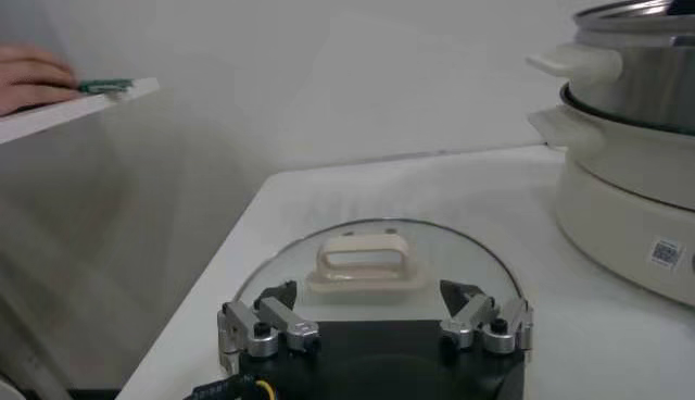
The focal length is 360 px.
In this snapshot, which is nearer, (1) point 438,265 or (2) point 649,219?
(2) point 649,219

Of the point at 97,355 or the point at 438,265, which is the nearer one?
the point at 438,265

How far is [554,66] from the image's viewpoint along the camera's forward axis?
0.283 meters

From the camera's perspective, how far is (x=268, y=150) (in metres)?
0.673

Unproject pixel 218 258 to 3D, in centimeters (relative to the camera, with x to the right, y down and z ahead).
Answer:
(-17.0, 7.0, 45.8)

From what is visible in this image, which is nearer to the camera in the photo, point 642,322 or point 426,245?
point 642,322

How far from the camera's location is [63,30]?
1.962 ft

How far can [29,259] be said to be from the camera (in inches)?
33.66

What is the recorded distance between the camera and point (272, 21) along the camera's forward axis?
564 millimetres

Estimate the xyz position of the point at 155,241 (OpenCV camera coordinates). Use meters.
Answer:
(-0.439, 0.086, 0.798)

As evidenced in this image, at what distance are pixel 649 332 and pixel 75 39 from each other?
86.5 cm

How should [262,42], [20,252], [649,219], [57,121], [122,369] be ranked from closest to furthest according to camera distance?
[649,219] < [57,121] < [262,42] < [20,252] < [122,369]

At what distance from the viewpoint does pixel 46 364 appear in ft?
3.477

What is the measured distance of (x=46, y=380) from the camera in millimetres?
1044

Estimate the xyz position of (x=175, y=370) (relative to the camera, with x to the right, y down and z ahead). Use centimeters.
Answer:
(-15.6, 14.7, 31.4)

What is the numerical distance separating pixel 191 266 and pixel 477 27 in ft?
2.477

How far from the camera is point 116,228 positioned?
79.0 cm

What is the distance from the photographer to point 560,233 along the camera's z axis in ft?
1.309

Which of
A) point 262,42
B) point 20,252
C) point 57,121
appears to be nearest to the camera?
point 57,121

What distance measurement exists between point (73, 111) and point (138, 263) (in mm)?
539

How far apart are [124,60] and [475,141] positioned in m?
0.629

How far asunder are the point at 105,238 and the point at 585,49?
934 mm

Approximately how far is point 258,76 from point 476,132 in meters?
0.387
